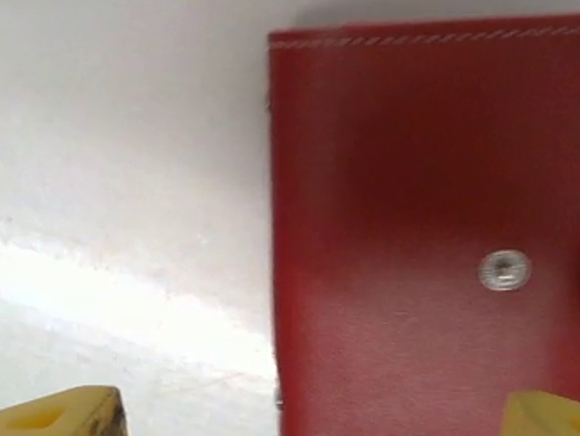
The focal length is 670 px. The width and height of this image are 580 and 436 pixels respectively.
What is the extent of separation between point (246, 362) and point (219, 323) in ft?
0.042

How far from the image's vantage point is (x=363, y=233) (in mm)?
143

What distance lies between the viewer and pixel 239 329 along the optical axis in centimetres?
17.7

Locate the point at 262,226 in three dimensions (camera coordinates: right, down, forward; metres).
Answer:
(-0.007, 0.002, 0.170)

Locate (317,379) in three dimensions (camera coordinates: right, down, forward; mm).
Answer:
(7, 37, 155)

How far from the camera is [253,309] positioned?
175 millimetres

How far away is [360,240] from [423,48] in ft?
0.139

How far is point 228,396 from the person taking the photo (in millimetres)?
181

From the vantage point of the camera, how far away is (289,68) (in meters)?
0.140

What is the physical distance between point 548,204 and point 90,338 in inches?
4.72

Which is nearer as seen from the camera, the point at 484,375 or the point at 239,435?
the point at 484,375

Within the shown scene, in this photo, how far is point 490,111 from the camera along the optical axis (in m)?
0.132

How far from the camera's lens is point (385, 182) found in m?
0.139

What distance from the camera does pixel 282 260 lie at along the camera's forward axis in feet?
0.497

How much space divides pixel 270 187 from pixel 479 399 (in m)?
0.066

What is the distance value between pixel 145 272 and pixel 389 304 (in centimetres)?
6.5

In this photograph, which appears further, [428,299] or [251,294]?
[251,294]

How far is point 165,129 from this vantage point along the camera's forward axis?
166 mm

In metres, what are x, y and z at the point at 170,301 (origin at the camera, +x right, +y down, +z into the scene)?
(-0.031, 0.021, 0.176)

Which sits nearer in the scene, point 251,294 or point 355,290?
point 355,290

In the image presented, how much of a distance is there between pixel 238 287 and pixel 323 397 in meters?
0.036
